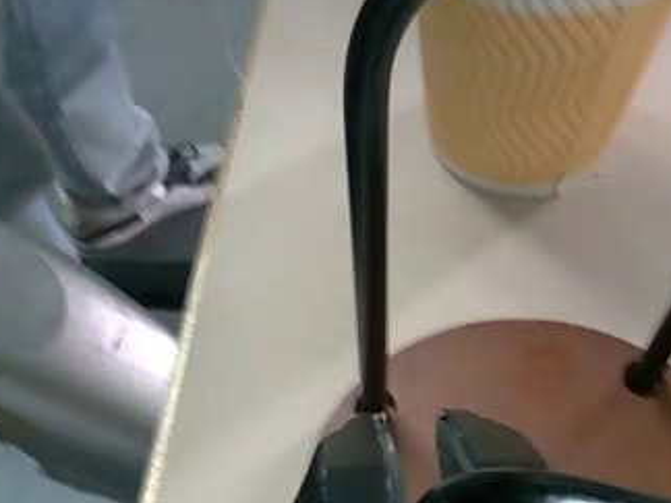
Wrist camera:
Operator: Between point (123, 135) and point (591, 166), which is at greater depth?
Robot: point (123, 135)
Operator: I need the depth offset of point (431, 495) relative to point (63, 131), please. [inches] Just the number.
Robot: -38
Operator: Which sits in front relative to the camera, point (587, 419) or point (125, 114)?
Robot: point (587, 419)
